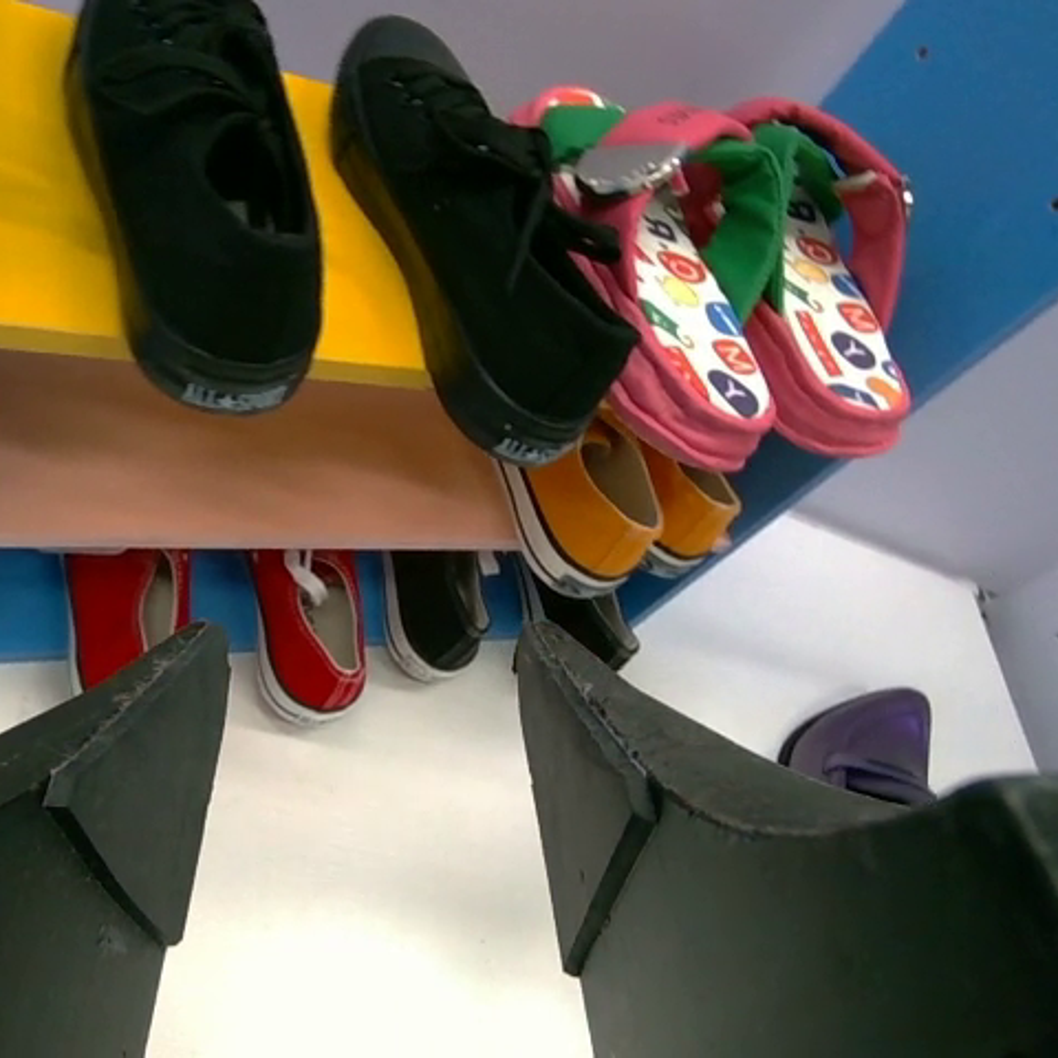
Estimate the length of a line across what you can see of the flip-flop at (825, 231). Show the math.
Real size ~ 18.2 cm
Endpoints: (816, 108), (843, 455)
Apparent size = sqrt((843 - 816)**2 + (455 - 108)**2) = 348 px
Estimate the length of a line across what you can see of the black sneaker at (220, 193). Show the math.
Real size ~ 7.2 cm
Endpoints: (106, 224), (304, 171)
Apparent size = sqrt((304 - 106)**2 + (224 - 171)**2) = 205 px
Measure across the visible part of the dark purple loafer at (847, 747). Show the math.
Real size ~ 11.6 cm
Endpoints: (781, 749), (928, 745)
Apparent size = sqrt((928 - 781)**2 + (749 - 745)**2) = 147 px
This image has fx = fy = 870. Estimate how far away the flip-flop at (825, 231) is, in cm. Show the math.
Distance from the camera = focal length * real size / apparent size = 870 * 18.2 / 348 = 45.5 cm
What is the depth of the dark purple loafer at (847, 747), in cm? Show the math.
Distance from the camera = focal length * real size / apparent size = 870 * 11.6 / 147 = 68.7 cm
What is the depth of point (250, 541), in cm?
44.3
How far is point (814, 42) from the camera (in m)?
0.54
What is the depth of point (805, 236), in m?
0.48
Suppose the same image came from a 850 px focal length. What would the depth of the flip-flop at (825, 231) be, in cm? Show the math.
Distance from the camera = focal length * real size / apparent size = 850 * 18.2 / 348 = 44.5 cm
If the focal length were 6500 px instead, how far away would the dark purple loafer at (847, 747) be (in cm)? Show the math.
Distance from the camera = focal length * real size / apparent size = 6500 * 11.6 / 147 = 512.9 cm
